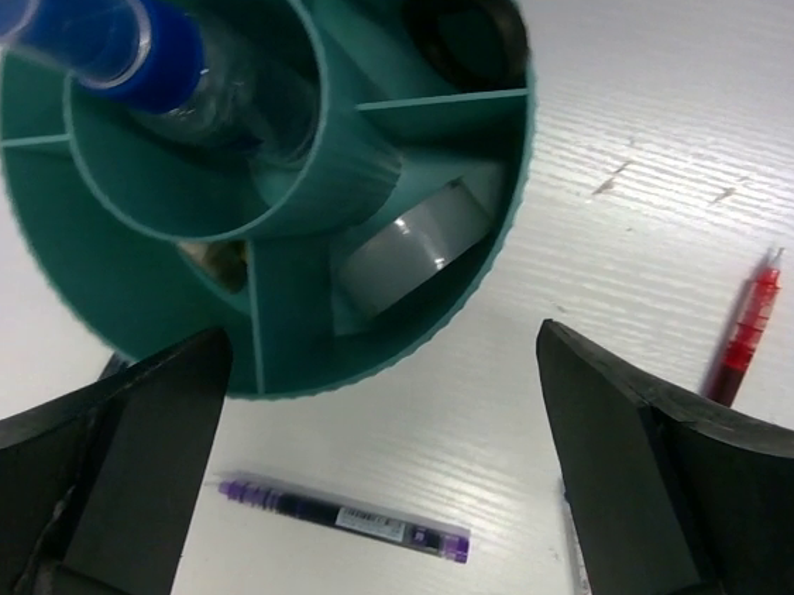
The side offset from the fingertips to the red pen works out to 14 centimeters to the right.
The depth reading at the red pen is 21 centimeters.
